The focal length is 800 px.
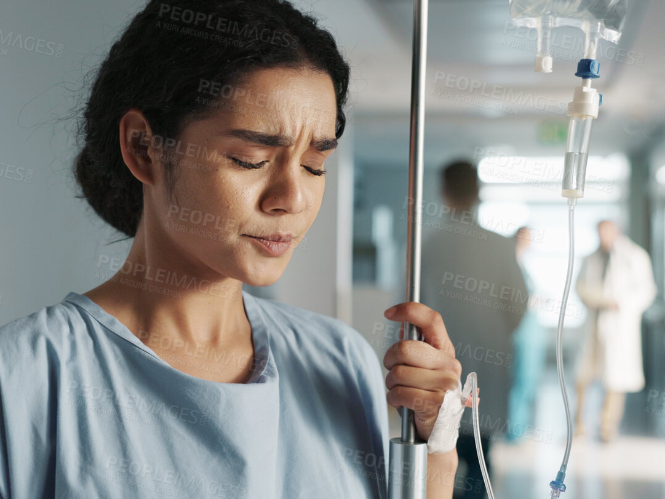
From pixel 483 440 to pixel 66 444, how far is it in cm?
268

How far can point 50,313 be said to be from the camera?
2.79 ft

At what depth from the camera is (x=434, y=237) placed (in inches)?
126

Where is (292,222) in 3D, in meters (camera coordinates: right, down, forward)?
(-0.04, -0.03, 0.86)

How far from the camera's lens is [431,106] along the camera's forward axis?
740 cm

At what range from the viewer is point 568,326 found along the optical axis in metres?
8.97

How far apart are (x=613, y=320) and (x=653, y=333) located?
2.79m

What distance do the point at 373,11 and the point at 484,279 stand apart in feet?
6.17

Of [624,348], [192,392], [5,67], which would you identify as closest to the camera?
[192,392]

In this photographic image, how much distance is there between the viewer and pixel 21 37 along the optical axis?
229 centimetres

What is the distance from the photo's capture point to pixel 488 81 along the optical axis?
671 centimetres

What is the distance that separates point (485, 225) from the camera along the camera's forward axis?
3.17m

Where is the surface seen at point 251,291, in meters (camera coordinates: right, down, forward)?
(-0.34, 0.18, 3.29)

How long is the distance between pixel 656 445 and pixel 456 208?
3013mm

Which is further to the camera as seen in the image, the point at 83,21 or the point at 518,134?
the point at 518,134

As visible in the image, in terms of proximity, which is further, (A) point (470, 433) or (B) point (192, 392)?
(A) point (470, 433)

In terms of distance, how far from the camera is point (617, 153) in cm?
998

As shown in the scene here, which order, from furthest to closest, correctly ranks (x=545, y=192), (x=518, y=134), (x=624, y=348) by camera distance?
(x=545, y=192)
(x=518, y=134)
(x=624, y=348)

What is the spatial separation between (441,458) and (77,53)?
78.7 inches

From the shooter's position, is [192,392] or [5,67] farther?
[5,67]

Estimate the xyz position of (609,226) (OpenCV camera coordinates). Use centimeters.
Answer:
(197, -17, 600)

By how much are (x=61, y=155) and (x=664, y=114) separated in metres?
6.34

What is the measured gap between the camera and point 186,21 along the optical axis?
0.86m
